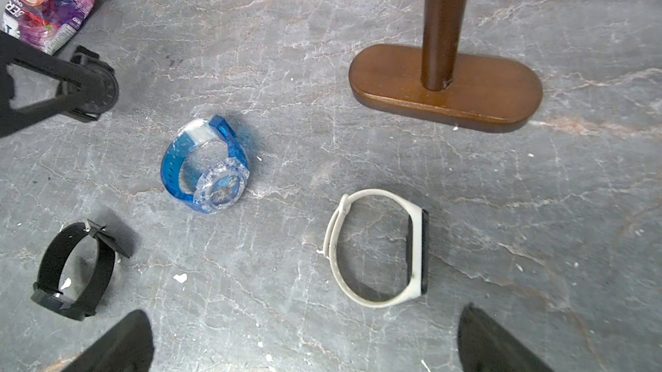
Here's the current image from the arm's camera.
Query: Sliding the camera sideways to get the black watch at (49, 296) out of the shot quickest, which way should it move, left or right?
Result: Right
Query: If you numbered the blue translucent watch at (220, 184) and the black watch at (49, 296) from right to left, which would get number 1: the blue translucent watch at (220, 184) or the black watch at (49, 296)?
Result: The blue translucent watch
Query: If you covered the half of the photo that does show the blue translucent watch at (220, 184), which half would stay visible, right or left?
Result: Right
